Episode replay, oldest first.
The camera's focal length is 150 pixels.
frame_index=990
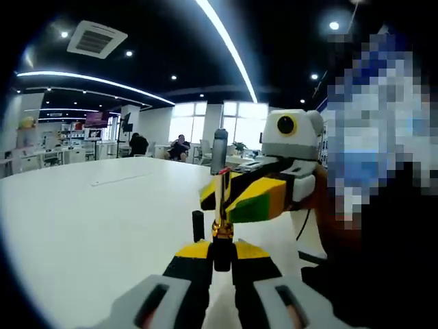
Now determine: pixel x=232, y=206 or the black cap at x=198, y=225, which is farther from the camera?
The black cap at x=198, y=225.
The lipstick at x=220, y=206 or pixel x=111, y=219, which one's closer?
The lipstick at x=220, y=206.
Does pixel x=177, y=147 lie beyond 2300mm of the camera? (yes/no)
Yes.
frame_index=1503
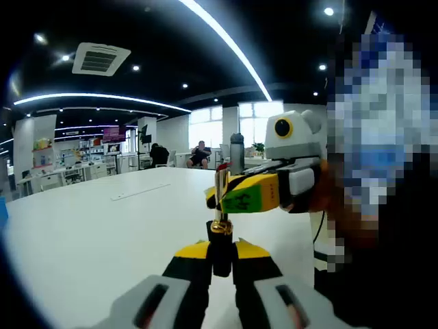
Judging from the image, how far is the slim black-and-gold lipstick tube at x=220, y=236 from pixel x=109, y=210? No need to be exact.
408mm.
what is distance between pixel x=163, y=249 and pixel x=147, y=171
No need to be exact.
978mm.
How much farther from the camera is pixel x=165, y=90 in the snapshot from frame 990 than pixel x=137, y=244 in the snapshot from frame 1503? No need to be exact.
3991mm.
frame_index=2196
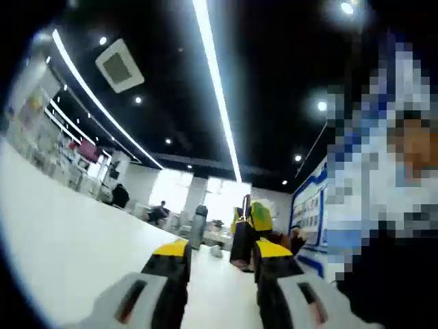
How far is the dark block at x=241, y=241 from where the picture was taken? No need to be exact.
112mm.
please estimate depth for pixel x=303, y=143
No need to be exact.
2564mm.
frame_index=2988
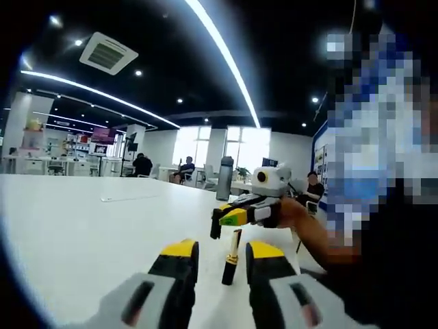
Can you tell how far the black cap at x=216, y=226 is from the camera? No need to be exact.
224mm.
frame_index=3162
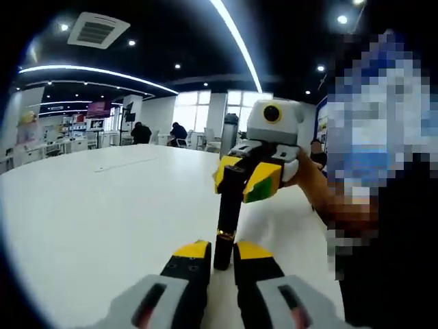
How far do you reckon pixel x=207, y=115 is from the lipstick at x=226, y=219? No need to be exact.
5169mm.
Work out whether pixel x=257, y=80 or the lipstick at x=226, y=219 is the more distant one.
Pixel x=257, y=80.
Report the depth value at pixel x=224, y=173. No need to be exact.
98mm.
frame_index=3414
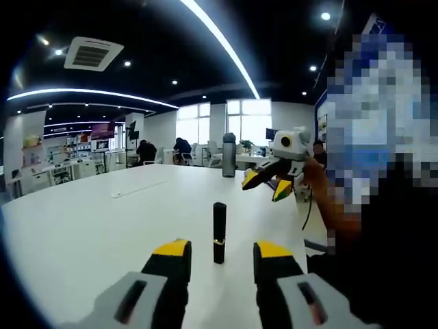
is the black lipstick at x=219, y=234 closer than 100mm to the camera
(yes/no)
No.
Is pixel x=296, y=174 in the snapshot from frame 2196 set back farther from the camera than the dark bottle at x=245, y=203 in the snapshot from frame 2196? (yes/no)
Yes.
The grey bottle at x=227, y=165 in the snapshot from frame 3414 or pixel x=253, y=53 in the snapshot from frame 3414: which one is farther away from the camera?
Pixel x=253, y=53 in the snapshot from frame 3414.
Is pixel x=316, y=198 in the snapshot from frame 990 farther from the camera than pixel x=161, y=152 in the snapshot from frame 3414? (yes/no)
No.
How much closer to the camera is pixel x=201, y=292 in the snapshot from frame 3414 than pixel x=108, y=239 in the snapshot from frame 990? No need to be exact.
23mm.
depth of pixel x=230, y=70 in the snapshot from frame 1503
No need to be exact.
2736mm.
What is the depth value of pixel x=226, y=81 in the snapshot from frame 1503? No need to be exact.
3312mm.
